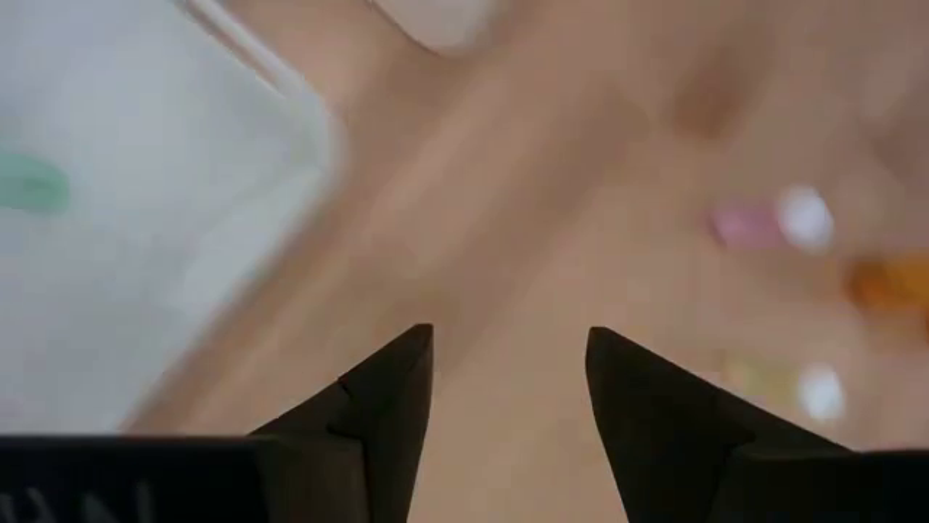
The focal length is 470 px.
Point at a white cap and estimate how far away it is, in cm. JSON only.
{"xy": [804, 217], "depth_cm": 25.1}
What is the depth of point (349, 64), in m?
0.250
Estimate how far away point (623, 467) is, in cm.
8.5
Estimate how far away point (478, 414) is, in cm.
27.2
